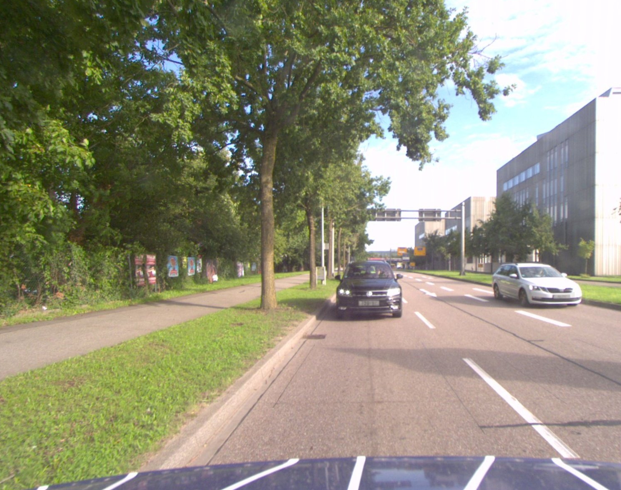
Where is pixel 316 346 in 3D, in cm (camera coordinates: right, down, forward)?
(18, 210, 777)

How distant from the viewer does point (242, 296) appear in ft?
58.7

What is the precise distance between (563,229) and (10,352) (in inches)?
2513

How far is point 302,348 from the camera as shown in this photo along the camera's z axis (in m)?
7.69

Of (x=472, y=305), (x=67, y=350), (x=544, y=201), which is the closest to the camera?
(x=67, y=350)

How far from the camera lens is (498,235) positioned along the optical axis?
5585 centimetres

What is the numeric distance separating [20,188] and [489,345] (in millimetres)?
10783

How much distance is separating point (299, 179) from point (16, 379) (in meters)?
11.6

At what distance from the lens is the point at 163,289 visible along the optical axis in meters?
17.9

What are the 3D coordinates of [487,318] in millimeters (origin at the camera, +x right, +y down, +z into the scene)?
(5190, 2128, 10375)

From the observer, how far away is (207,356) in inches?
261

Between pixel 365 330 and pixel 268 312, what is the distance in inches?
130

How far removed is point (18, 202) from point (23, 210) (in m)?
0.24

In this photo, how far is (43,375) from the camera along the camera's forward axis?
5919mm

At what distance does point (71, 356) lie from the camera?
693cm

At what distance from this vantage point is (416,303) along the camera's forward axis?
14653 mm

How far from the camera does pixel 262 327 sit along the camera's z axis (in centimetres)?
933

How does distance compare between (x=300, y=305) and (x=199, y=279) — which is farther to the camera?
(x=199, y=279)

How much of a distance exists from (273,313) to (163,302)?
18.4 ft

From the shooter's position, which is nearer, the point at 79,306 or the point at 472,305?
the point at 79,306

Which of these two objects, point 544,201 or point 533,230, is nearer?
point 533,230

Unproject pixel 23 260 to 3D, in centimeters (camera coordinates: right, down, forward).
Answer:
(-692, 42, 1046)

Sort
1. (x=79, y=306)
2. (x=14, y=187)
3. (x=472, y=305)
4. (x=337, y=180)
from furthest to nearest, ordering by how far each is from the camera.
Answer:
(x=337, y=180)
(x=472, y=305)
(x=79, y=306)
(x=14, y=187)
